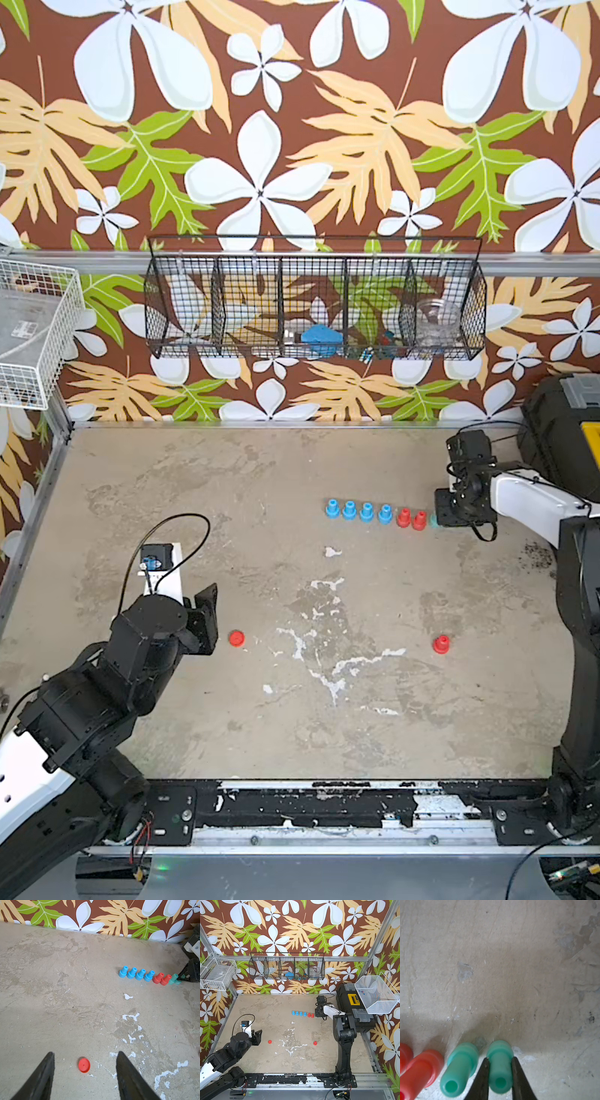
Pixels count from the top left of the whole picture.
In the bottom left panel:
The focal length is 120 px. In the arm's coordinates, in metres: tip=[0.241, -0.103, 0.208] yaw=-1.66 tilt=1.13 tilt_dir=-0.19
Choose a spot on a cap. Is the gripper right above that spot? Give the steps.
Cap: pixel (84, 1065)
Going straight down, the gripper lands at: (67, 1076)
Error right in the picture ≈ 0.034 m
Error up in the picture ≈ 0.020 m
Picture right, in the arm's axes = (cos(yaw), sin(yaw)) = (cos(-1.66), sin(-1.66)) = (-0.089, -0.996)
Picture up, in the arm's axes = (-sin(yaw), cos(yaw)) = (0.996, -0.089)
Move = error right × picture right + error up × picture up = 0.034 × (-0.089, -0.996) + 0.020 × (0.996, -0.089) = (0.017, -0.036) m
Target = tip + move = (0.241, -0.103) + (0.017, -0.036) = (0.258, -0.139) m
Distance to move = √(0.017² + (-0.036)²) = 0.040 m
Lined up (within 0.02 m)? 0.040 ≥ 0.02, so no
